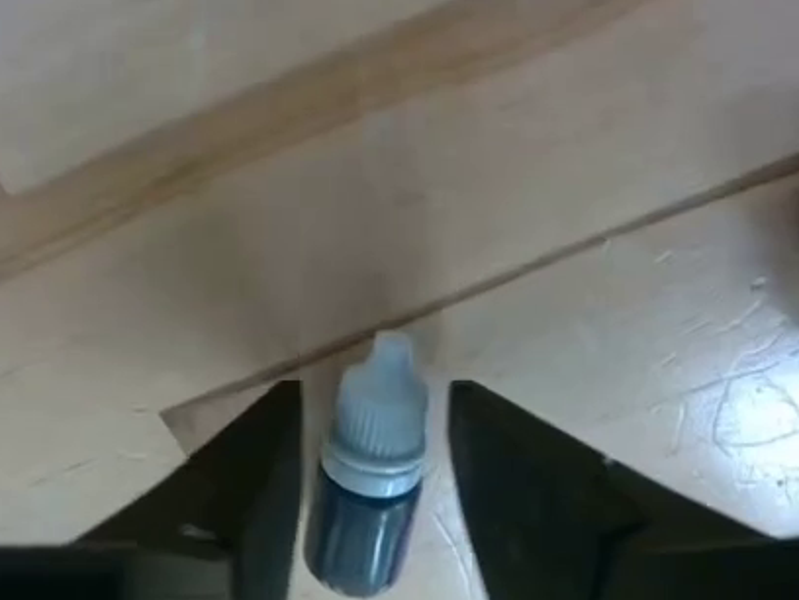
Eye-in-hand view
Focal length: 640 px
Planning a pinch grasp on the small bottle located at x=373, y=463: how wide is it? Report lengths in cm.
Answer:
1.6 centimetres
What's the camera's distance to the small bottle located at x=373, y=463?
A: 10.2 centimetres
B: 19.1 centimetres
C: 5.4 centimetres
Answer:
A
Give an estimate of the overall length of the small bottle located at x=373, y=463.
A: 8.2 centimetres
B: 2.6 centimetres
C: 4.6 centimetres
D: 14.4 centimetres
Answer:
C
